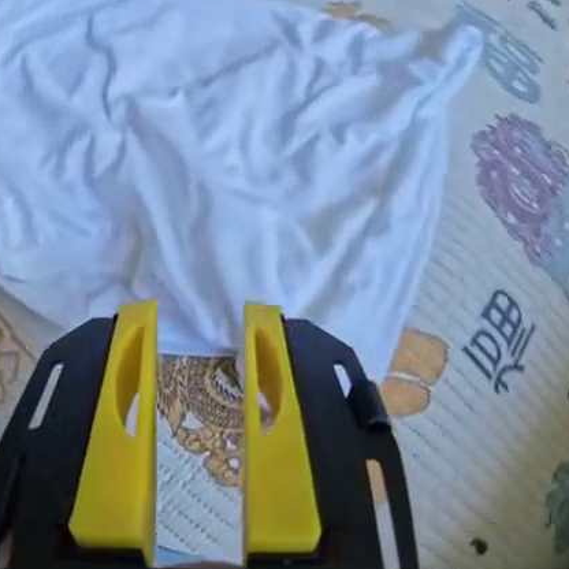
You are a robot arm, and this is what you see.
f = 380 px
Query: From the camera, how far is point (x=108, y=480)?
Result: Roughly 6.0 cm.
Query: Please tell me whether point (x=484, y=514) or point (x=95, y=430) is farther from the camera.
Result: The farther one is point (x=484, y=514).
Query: Next: point (x=38, y=152) or point (x=498, y=129), which is closer to the camera?
Result: The nearer one is point (x=38, y=152).
Query: Estimate the distance from the camera to point (x=506, y=204).
Result: 29.9 cm or so.
Query: Measure the straight-line distance from point (x=484, y=514) to point (x=95, y=430).
Result: About 27.9 cm.
Query: Please report the distance between the lens and point (x=78, y=84).
Result: Roughly 26.6 cm from the viewpoint.
Query: So how far is point (x=78, y=84) from point (x=38, y=152)?
Result: Approximately 7.3 cm.
